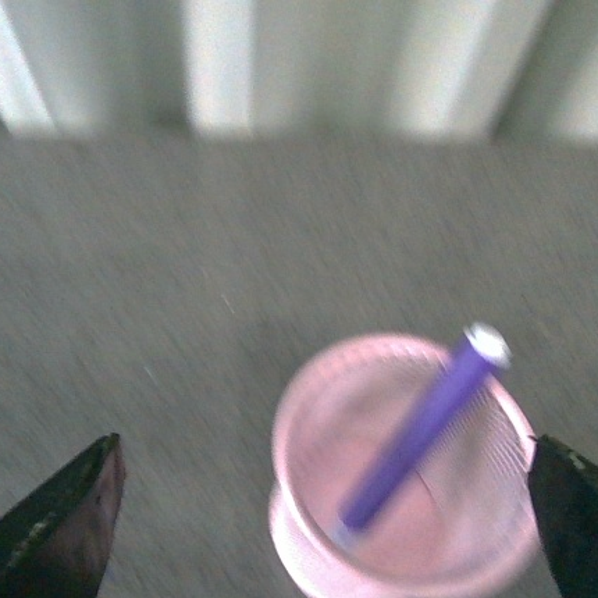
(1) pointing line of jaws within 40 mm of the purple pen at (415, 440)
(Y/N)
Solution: N
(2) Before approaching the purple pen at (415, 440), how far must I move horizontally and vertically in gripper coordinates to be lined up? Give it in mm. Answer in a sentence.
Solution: To line the gripper up with the purple pen at (415, 440) in its own frame, it should move 42 mm right and 58 mm down.
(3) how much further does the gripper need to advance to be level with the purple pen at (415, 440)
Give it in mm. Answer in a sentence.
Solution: Along the tool axis, the purple pen at (415, 440) sits beyond the tool tip by 75 mm.
